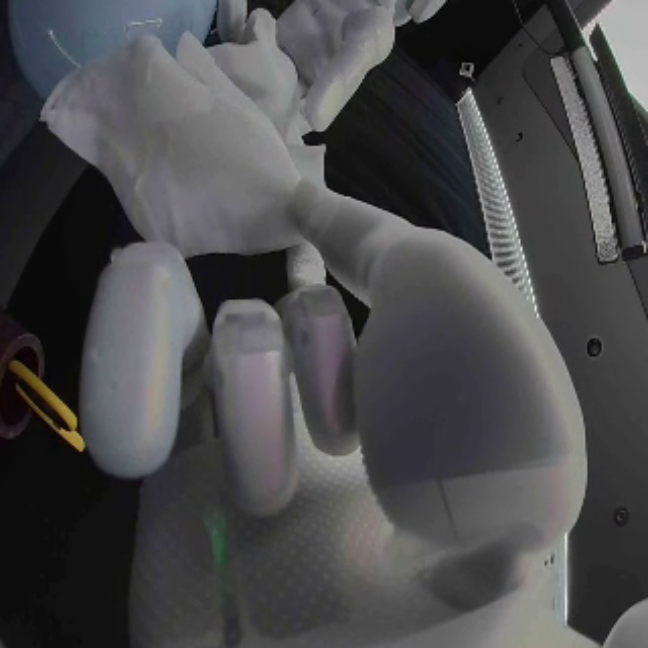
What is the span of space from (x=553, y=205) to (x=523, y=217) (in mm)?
248

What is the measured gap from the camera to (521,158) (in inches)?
58.17

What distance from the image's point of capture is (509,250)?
1560mm

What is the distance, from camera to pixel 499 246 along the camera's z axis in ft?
5.414

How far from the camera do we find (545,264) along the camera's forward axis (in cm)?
127.4

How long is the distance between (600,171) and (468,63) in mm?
2732

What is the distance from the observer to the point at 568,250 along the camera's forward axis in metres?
1.122

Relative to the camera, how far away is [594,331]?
3.074 ft

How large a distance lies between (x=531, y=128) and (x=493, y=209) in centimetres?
60.5

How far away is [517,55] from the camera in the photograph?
1.476 metres

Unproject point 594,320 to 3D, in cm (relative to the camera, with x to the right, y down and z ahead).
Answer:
(136.4, 4.6, 94.1)

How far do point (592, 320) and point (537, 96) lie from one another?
144.8 cm

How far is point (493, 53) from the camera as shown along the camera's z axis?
176.3cm

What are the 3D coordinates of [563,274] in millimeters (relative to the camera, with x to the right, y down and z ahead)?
(1365, -183, 1145)

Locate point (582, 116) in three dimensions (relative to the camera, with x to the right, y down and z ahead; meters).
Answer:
(0.473, -0.296, 0.285)

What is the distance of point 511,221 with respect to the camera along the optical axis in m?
1.568

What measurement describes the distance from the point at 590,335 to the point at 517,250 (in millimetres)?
718
